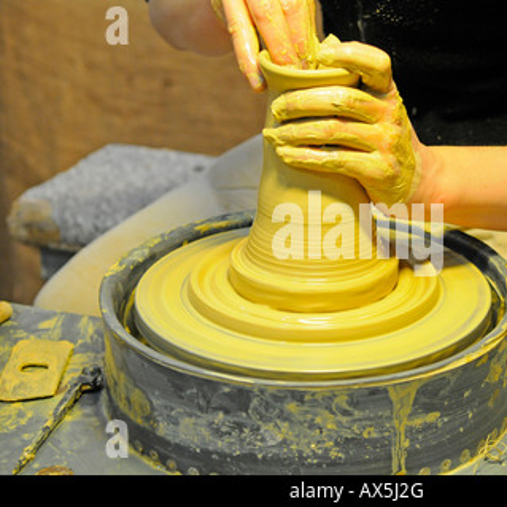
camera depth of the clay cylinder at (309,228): 1.097 m.
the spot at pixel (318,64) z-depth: 1.064 m.
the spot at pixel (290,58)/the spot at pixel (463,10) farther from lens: The spot at pixel (463,10).
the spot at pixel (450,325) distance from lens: 1.118 m.
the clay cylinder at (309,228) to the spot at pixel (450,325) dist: 0.147 m.
